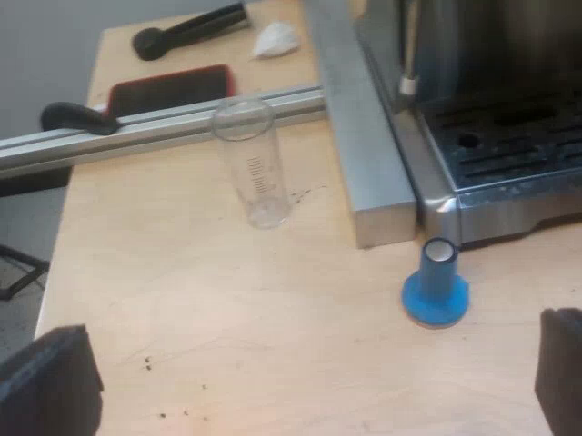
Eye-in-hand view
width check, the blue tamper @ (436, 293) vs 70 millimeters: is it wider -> nope
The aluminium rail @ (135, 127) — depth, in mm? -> 594
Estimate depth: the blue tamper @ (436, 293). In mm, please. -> 404
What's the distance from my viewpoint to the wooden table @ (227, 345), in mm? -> 436
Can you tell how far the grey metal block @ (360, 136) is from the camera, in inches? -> 19.6
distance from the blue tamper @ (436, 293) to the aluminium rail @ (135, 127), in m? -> 0.370
